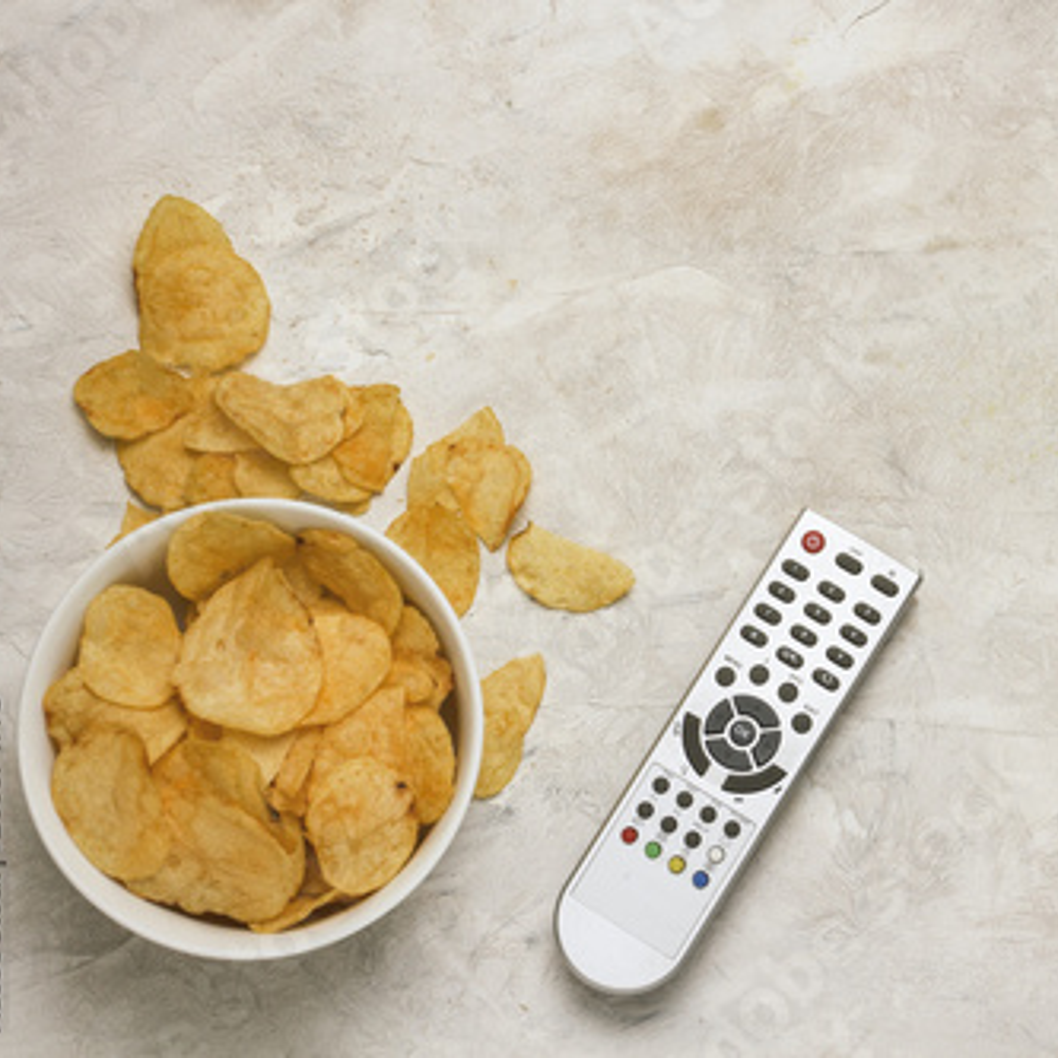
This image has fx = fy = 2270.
The white ceramic bowl @ (150, 576) — depth?
Depth: 819 mm.
Find the distance between the tv remote control and the camera.
878 mm.
depth from camera for the bowl of potato chips @ (249, 729)
814 mm, roughly.
From this vantage point, how far off is the potato chip @ (252, 656)?
It's 821 mm away.
